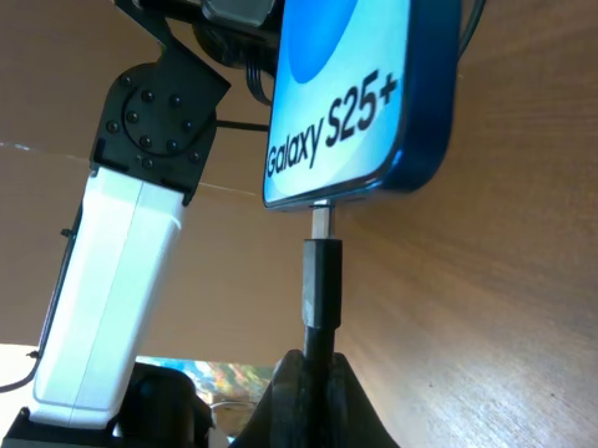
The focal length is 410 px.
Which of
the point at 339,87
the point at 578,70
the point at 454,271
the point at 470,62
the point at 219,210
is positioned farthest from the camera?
the point at 219,210

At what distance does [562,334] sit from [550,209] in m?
0.117

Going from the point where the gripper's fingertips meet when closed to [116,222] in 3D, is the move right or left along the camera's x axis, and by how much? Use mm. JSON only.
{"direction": "left", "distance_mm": 115}

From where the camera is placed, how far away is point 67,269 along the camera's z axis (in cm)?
25.8

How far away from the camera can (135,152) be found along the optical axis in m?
0.236

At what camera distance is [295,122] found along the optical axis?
0.094 metres

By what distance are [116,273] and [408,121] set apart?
249mm

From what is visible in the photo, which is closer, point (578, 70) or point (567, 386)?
point (567, 386)

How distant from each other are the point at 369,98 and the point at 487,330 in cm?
43.7

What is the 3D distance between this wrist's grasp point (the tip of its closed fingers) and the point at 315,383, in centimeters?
1.5

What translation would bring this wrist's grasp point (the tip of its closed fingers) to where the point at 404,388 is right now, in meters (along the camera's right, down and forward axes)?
(0.144, 0.199, 0.469)

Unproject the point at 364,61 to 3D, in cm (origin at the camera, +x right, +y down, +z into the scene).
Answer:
(1.0, -2.6, 6.3)

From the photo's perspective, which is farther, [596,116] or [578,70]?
[578,70]

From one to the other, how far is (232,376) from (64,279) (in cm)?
248.9

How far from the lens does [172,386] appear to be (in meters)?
0.353

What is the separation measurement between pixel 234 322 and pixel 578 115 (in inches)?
31.25

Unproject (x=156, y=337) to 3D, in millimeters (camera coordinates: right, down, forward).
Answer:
(-312, 251, 910)

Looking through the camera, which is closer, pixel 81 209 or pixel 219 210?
pixel 81 209

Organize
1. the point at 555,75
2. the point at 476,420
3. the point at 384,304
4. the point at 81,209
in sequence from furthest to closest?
1. the point at 384,304
2. the point at 476,420
3. the point at 555,75
4. the point at 81,209

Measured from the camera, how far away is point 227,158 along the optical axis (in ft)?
2.955

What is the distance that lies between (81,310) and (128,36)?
0.702 m

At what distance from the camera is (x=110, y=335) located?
0.272 m

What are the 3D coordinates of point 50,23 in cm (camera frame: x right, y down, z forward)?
(-45.4, -36.9, 76.2)

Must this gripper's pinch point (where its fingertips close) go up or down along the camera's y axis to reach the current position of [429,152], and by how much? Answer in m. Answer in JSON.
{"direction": "up", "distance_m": 0.044}

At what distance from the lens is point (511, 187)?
42.8cm

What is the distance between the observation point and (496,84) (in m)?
0.478

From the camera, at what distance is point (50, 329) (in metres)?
0.273
